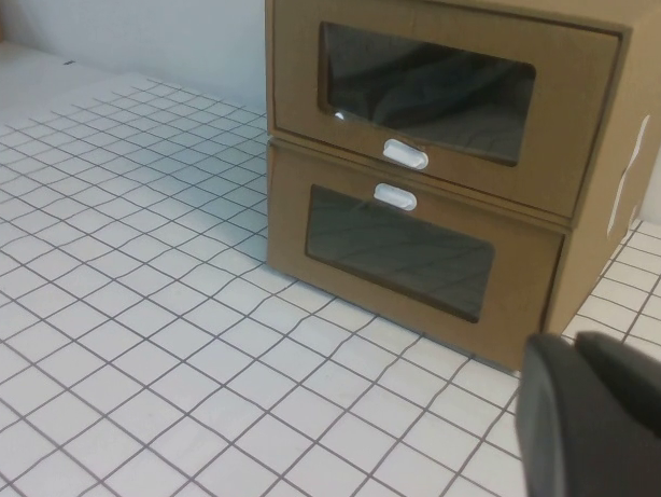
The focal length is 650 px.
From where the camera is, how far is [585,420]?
79mm

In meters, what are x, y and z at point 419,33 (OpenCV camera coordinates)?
(0.063, -0.153, 0.469)

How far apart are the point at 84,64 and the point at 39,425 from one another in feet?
3.429

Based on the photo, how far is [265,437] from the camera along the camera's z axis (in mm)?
478

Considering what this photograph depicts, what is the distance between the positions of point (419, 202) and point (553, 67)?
14.9 centimetres

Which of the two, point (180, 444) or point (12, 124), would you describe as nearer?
point (180, 444)

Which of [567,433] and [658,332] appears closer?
[567,433]

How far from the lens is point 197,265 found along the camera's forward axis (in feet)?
2.221

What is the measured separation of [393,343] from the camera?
0.572 metres

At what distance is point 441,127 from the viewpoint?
1.613ft

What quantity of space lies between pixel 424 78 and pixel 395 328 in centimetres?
22.5

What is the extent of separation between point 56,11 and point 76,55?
91mm

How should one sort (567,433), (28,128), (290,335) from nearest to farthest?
1. (567,433)
2. (290,335)
3. (28,128)

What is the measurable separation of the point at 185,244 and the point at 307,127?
0.752ft

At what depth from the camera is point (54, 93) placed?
1.153 meters

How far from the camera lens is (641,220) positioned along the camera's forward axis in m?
0.762

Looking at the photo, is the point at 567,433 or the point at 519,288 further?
the point at 519,288

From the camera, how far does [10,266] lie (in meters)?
0.673

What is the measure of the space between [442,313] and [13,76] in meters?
1.050

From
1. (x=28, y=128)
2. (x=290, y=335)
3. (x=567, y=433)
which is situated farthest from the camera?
(x=28, y=128)

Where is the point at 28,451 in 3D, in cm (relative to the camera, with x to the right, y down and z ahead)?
(-21.7, 14.6, 46.6)

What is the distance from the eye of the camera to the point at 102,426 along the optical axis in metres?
0.486

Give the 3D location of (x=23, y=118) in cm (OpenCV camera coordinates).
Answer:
(-49.4, -21.0, 104.9)
